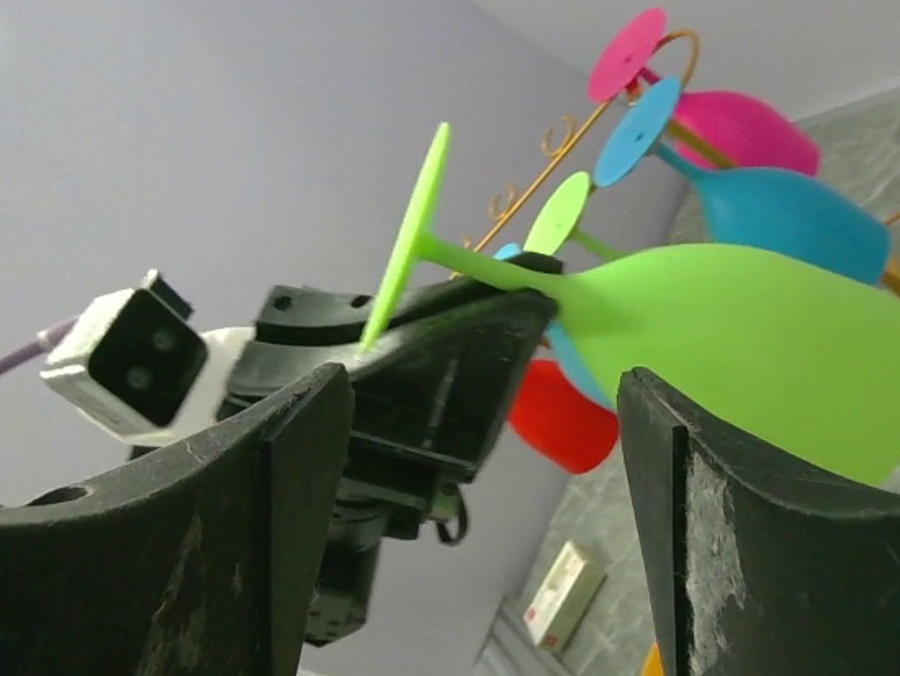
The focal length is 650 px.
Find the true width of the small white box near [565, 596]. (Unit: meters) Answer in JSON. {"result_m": 0.06}
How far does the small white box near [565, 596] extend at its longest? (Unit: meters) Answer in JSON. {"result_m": 0.12}
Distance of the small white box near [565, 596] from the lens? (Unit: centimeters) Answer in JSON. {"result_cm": 73}
